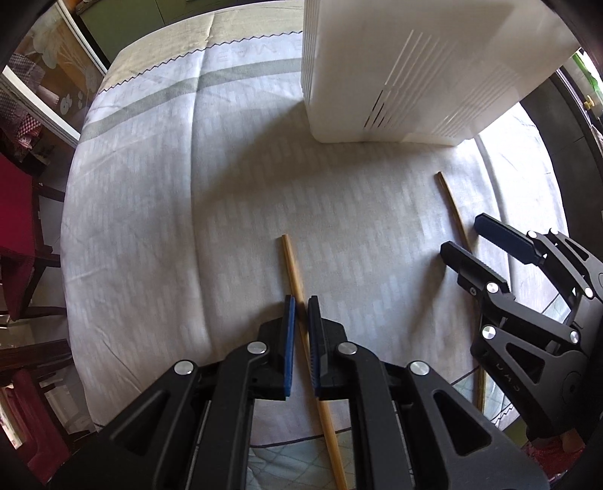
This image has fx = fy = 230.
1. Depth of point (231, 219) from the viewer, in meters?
0.135 meters.
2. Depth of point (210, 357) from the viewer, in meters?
0.123 meters.
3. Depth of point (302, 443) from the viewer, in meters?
0.117 meters.
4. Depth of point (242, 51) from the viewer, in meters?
0.156 meters.
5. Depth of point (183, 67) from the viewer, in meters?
0.152 meters.
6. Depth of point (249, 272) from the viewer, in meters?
0.131 meters.
